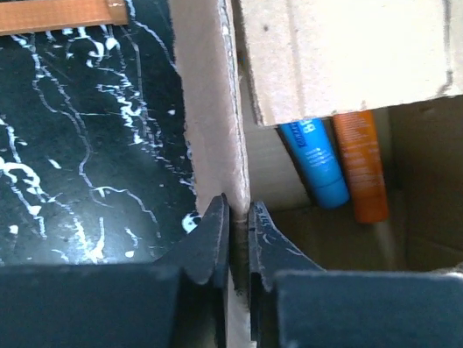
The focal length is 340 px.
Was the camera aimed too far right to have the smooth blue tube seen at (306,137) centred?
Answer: no
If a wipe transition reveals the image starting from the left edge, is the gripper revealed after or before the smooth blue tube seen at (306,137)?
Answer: before
